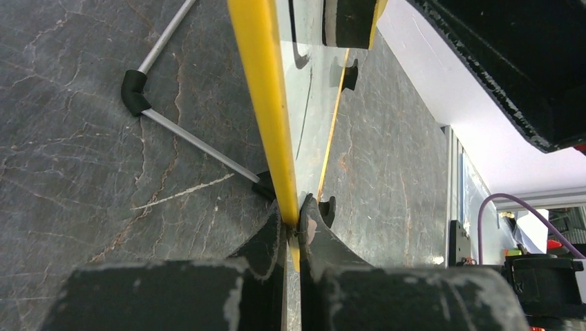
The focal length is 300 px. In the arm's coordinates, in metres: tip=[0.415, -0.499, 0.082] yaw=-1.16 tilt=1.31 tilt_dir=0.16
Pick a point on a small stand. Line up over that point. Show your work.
Small stand: pixel (180, 131)
Going straight down, the gripper lands at: (293, 203)
Gap right in the picture ~ -0.038 m
Gap up in the picture ~ 0.049 m
Picture right, in the arm's axes = (cos(yaw), sin(yaw)) = (cos(-1.16), sin(-1.16)) = (0.399, -0.917)
Picture up, in the arm's axes = (-sin(yaw), cos(yaw)) = (0.917, 0.399)
Move = gap right * picture right + gap up * picture up = -0.038 * (0.399, -0.917) + 0.049 * (0.917, 0.399) = (0.030, 0.054) m
Goal = tip + move = (0.415, -0.499) + (0.030, 0.054) = (0.445, -0.445) m
Distance to move = sqrt(0.030**2 + 0.054**2) = 0.062 m
Already lined up (within 0.02 m)? 0.062 >= 0.02, so no
